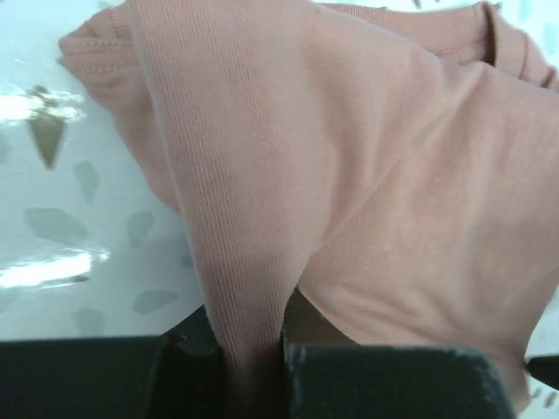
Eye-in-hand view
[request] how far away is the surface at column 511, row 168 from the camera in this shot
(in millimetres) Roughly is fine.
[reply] Roughly 184 mm from the viewpoint.
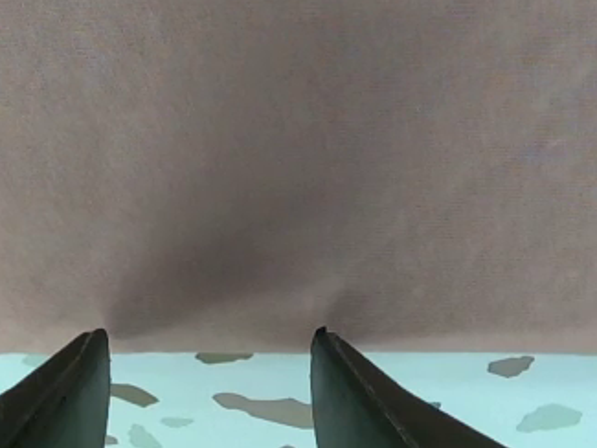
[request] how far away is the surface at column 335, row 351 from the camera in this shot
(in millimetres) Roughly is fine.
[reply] Roughly 129 mm from the viewpoint.
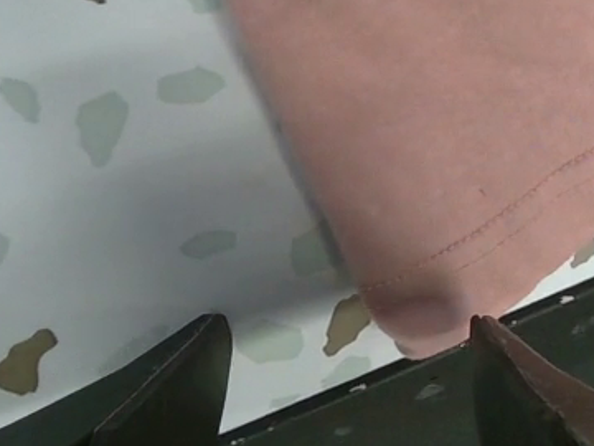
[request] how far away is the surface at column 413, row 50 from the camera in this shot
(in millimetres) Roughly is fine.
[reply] Roughly 126 mm from the viewpoint.
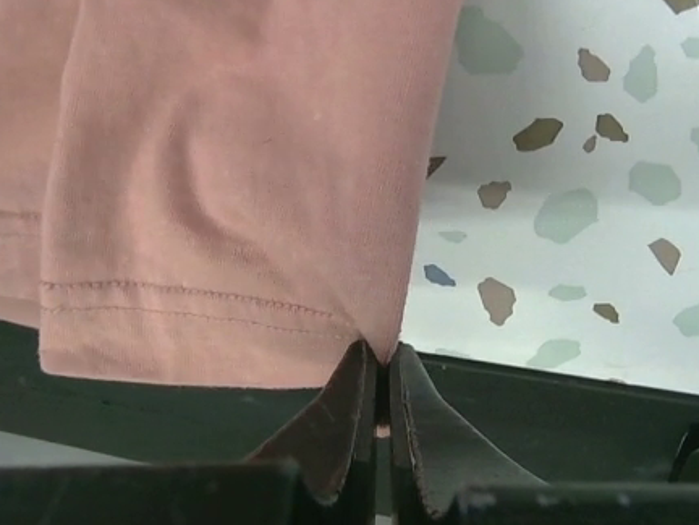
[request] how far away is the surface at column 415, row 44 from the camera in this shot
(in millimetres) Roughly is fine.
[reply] Roughly 144 mm from the viewpoint.
